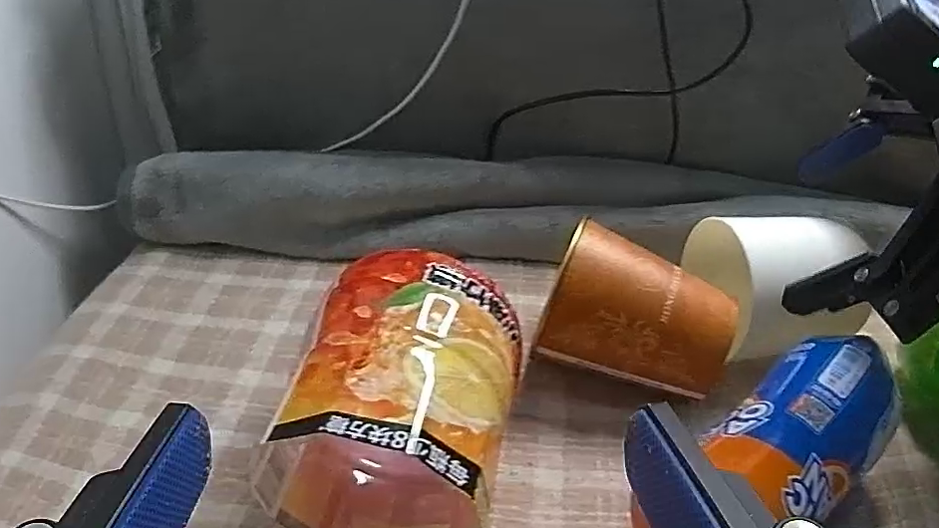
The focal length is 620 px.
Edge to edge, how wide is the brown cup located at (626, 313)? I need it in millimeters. Around 54 mm.
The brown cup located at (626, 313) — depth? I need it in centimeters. Around 24.3 cm.
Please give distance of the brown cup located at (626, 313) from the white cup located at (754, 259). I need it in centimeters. Around 6.7 cm.
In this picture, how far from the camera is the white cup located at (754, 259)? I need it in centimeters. Around 24.4 cm.
